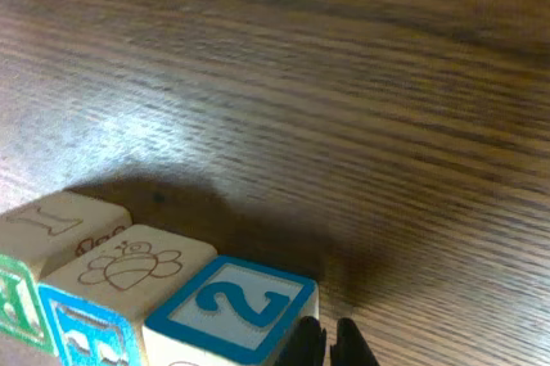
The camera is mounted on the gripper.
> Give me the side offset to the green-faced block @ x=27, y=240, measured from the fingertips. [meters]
It comes to 0.075 meters left.
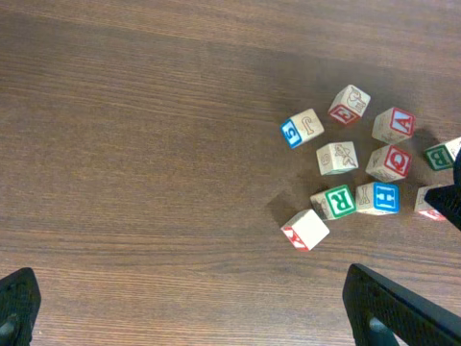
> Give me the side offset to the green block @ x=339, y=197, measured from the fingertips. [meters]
It comes to 0.155 meters right.
